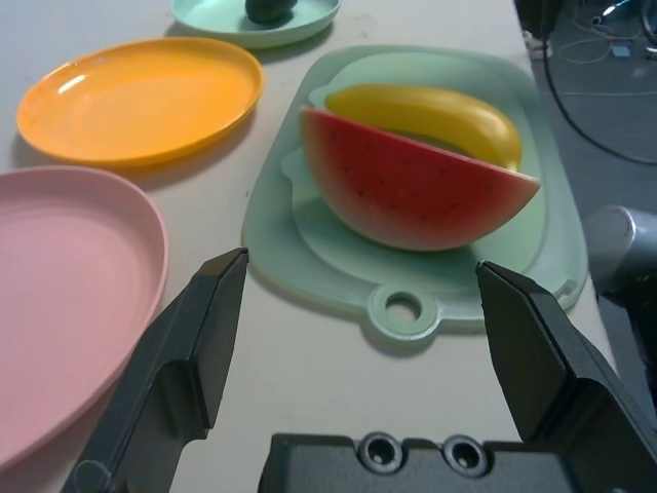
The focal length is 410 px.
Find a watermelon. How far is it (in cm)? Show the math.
Location: (409, 194)
Opposite edges: (307, 162), (502, 224)
Size in the image = √((502 − 307)² + (224 − 162)²) = 205 px
Actual size ≈ 10.9 cm
Depth = focal length × actual size ÷ size in the image = 410 × 10.9 ÷ 205 = 21.8 cm
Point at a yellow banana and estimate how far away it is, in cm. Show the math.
Location: (446, 115)
Opposite edges: (421, 134), (436, 88)
Size in the image = √((436 − 421)² + (134 − 88)²) = 48 px
Actual size ≈ 3.7 cm
Depth = focal length × actual size ÷ size in the image = 410 × 3.7 ÷ 48 = 31.6 cm
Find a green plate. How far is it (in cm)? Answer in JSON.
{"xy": [304, 252], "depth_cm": 24.0}
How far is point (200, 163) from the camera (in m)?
0.304
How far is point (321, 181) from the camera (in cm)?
23.0
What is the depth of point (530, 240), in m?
0.242
